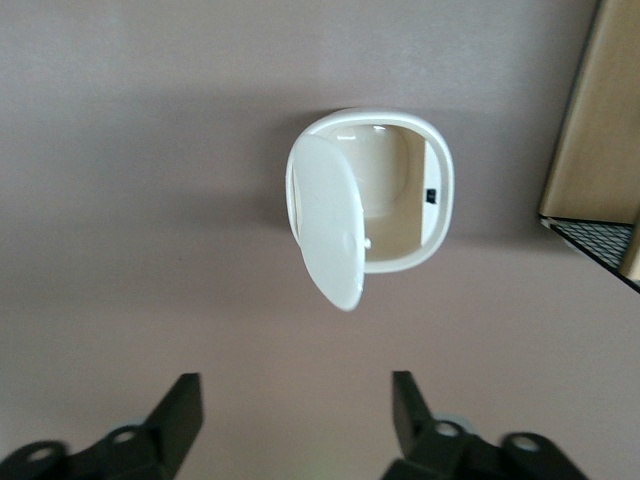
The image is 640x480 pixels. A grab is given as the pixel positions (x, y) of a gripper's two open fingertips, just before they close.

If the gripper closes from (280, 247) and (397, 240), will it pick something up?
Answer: Yes

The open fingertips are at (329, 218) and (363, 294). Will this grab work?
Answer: No

